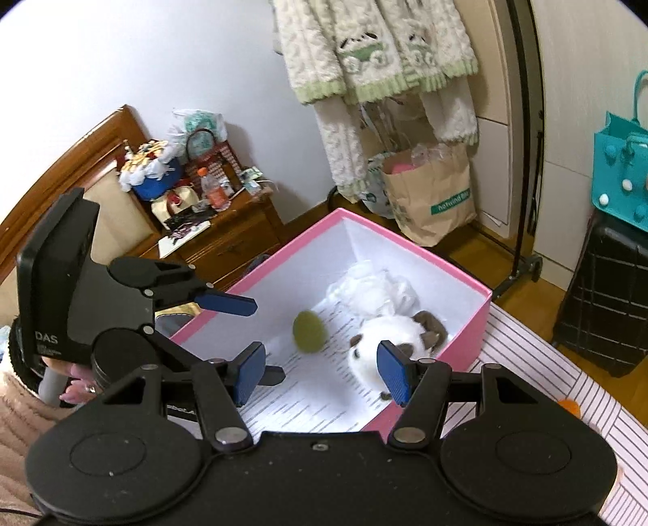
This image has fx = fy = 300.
**Question:** From where this photo was taken, how far away is the spot at pixel 332,107? (Unit: millimeters) Roughly is fine. Number only.
**Answer:** 734

**Question:** From where this photo was taken, how far away is the spot at pixel 277,131? (Unit: millimeters) Roughly is fine. Number only.
**Answer:** 1273

**Question:** From where this photo was taken, how far away is the spot at pixel 543,197? (Unit: millimeters) Roughly is fine. Number only.
**Answer:** 743

